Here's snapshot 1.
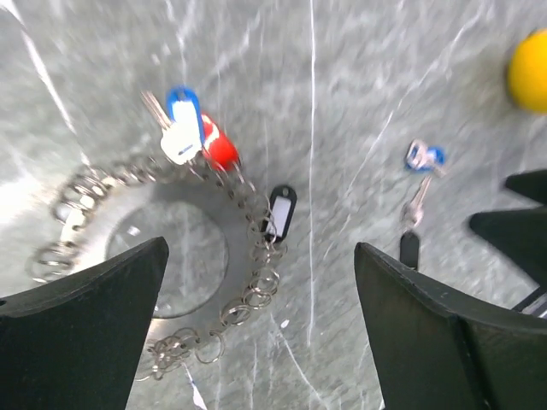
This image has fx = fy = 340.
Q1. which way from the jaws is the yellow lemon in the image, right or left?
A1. right

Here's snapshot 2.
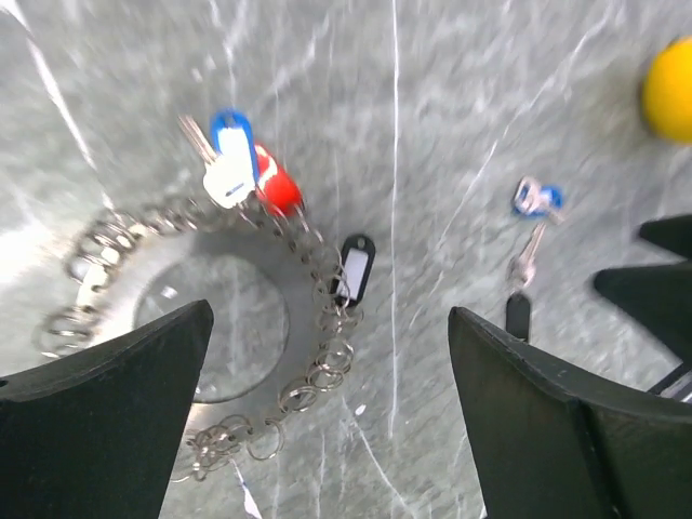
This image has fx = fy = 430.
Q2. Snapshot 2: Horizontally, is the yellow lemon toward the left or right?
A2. right

